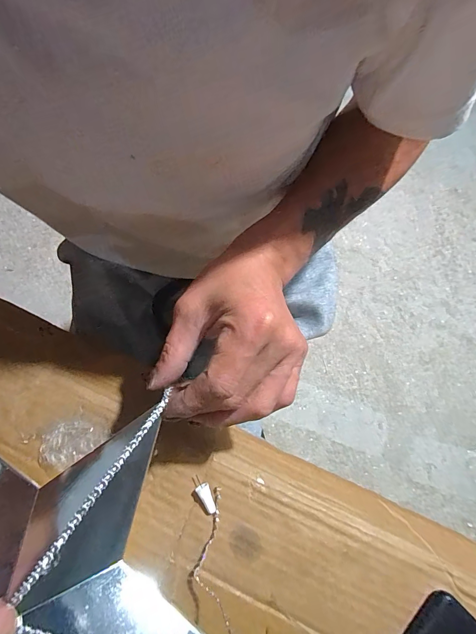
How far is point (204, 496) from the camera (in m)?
0.287
